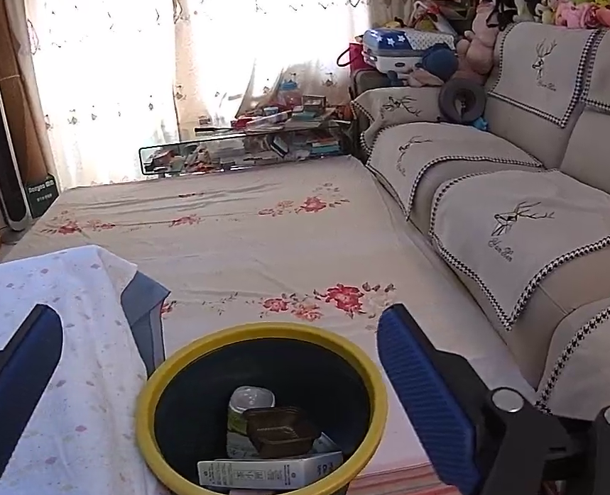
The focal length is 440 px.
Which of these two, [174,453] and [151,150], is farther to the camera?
[151,150]

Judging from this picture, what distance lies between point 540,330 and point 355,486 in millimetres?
502

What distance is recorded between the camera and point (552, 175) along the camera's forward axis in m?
1.301

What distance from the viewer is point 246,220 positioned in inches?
73.21

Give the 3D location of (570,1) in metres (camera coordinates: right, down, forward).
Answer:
(1.211, -0.973, 1.404)

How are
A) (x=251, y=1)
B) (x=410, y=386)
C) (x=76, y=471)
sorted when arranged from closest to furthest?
(x=410, y=386)
(x=76, y=471)
(x=251, y=1)

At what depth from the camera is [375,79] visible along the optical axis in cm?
219.7

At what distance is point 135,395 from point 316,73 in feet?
8.655

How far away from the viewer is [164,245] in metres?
1.683

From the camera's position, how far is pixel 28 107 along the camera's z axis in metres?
2.381

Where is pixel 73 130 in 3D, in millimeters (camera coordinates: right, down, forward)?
(-1538, -770, 2557)

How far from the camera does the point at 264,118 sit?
2.582m

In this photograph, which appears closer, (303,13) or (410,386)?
(410,386)

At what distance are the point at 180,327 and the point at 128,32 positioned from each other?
210.5 centimetres

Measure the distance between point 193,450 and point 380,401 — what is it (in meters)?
0.227

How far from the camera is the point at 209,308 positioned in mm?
1307

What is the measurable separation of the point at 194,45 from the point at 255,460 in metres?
2.666

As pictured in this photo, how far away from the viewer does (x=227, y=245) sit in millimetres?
1661

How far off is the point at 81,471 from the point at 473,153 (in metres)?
1.600

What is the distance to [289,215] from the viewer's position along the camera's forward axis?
1.869 meters

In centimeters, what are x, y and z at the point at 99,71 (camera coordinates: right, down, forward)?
(-131.3, -113.5, 244.1)

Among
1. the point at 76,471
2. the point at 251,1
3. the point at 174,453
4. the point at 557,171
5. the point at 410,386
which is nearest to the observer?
the point at 410,386

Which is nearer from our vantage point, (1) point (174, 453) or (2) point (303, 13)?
(1) point (174, 453)
